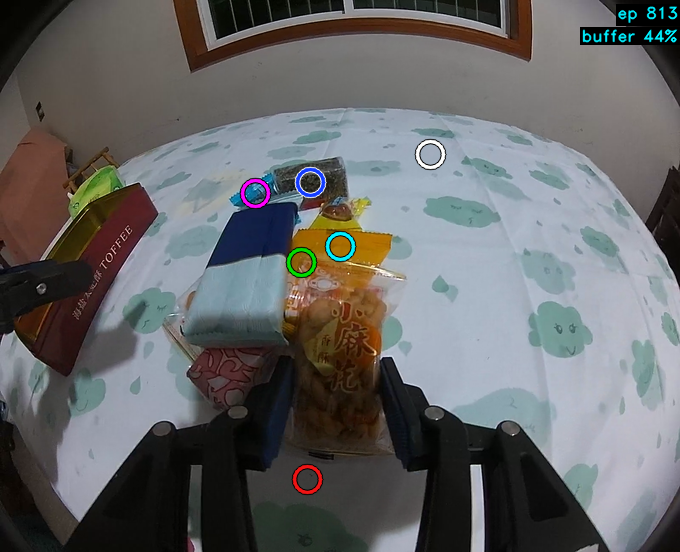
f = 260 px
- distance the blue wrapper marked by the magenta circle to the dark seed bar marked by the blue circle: 47 mm.
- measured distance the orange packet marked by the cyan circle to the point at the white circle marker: 217 mm.
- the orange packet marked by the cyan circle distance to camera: 157 mm.
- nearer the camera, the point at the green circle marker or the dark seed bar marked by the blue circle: The point at the green circle marker.
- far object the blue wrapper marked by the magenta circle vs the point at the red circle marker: The blue wrapper marked by the magenta circle.
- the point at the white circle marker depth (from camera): 274 mm.
